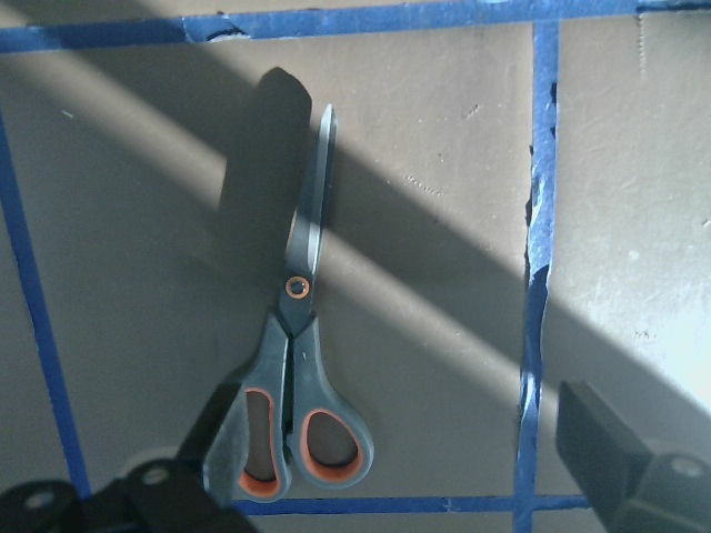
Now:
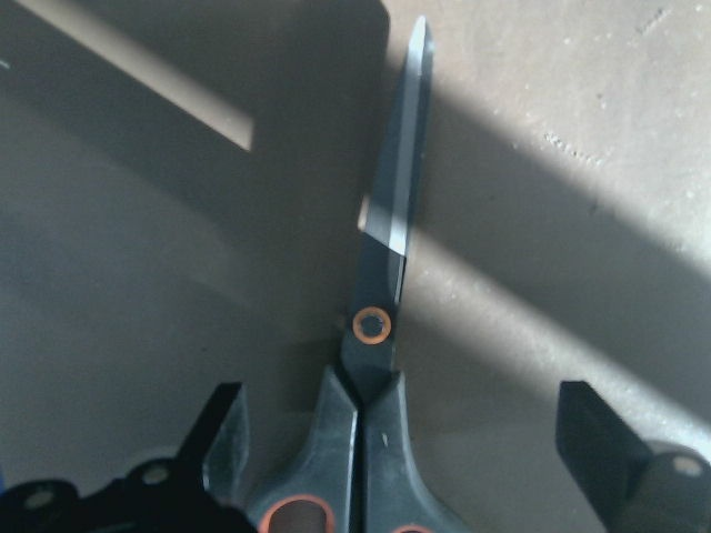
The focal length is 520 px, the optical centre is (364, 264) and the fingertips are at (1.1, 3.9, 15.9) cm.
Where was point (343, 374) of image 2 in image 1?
[280, 316]
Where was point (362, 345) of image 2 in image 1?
[292, 299]
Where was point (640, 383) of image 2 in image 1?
[465, 329]
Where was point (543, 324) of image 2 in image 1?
[406, 291]
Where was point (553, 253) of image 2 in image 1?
[411, 248]
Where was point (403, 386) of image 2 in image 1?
[317, 325]
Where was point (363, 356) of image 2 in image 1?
[292, 306]
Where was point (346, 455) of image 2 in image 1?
[281, 365]
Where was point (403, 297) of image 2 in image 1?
[318, 271]
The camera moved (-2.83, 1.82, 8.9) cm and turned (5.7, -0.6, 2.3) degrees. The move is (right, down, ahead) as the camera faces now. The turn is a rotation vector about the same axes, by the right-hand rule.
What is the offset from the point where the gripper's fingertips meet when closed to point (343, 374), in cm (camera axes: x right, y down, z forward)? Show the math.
Match in image 1: (280, 316)
Lens distortion: small
Corrected for the turn = (280, 316) rotated by (-5.7, 0.6, -2.3) degrees = (288, 372)
Disparity in x = 288 - 343 = -55 px
Pixels from centre = 288 - 364 = -76 px
Depth = (focal length · move right - pixels from centre · move ahead) / disparity = (520 · (-2.83) - (-76) · 8.9) / (-55) = (-1471.6 - (-676.4)) / (-55) = -795.2 / (-55) = 14.5 cm
Right of the camera = (x - centre x) · depth / focal length = (343 - 364) · 14.5 / 520 = -0.6 cm
Down from the camera = (y - centre y) · depth / focal length = (374 - 264) · 14.5 / 520 = 3.1 cm
From the fingertips = (right, down, depth) - fingertips = (-0.6, 3.1, 14.5) - (1.1, 3.9, 15.9) = (-1.7, -0.8, -1.4) cm
Between the fingers? maybe
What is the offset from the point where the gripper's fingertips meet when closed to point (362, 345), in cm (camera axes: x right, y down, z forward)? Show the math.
Match in image 1: (292, 299)
Lens distortion: small
Corrected for the turn = (292, 299) rotated by (-5.7, 0.6, -2.3) degrees = (299, 354)
Disparity in x = 299 - 362 = -63 px
Pixels from centre = 299 - 364 = -65 px
Depth = (focal length · move right - pixels from centre · move ahead) / disparity = (520 · (-2.83) - (-65) · 8.9) / (-63) = (-1471.6 - (-578.5)) / (-63) = -893.1 / (-63) = 14.2 cm
Right of the camera = (x - centre x) · depth / focal length = (362 - 364) · 14.2 / 520 = -0.1 cm
Down from the camera = (y - centre y) · depth / focal length = (345 - 264) · 14.2 / 520 = 2.2 cm
From the fingertips = (right, down, depth) - fingertips = (-0.1, 2.2, 14.2) - (1.1, 3.9, 15.9) = (-1.2, -1.7, -1.7) cm
Between the fingers? no
